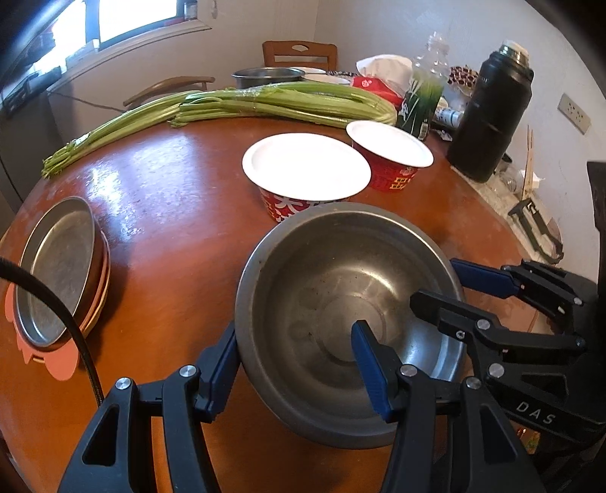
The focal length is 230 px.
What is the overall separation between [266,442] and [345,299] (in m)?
0.111

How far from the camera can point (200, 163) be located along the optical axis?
0.851 ft

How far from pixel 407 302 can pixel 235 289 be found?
12.8 centimetres

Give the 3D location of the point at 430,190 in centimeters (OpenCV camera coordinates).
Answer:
(17.8, -10.1, 27.2)

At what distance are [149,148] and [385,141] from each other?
1.189 ft

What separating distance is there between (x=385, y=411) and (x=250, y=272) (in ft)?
0.289

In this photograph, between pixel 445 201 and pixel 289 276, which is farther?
pixel 445 201

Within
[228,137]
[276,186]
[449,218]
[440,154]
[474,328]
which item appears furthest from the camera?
[440,154]

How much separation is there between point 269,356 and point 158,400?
0.062m

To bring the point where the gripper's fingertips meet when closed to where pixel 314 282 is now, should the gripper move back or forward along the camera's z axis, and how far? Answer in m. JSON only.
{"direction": "forward", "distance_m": 0.022}

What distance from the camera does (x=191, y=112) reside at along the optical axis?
32.4cm

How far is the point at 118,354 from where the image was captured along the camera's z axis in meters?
0.128

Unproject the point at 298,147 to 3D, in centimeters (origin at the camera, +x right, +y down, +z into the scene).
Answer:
(-0.3, -11.6, 20.9)

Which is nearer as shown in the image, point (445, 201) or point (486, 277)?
point (486, 277)

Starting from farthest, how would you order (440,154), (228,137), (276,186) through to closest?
1. (440,154)
2. (228,137)
3. (276,186)

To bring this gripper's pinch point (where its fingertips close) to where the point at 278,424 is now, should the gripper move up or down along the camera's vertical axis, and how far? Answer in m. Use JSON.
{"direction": "down", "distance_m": 0.067}

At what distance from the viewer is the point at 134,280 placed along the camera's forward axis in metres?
0.163

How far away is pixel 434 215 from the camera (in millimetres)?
242

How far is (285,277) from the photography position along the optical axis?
13.8cm

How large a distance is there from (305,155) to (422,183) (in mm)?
180

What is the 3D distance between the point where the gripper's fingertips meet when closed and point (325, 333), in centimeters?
2.6

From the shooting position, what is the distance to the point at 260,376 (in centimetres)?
9.5

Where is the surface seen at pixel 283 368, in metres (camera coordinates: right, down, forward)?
(-0.010, 0.058, 0.121)

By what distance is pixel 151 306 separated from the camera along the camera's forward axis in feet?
0.505

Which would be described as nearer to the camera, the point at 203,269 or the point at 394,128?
the point at 203,269

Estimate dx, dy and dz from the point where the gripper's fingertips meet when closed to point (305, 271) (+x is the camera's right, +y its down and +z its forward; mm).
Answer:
(3, -30, 18)

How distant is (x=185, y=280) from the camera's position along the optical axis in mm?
170
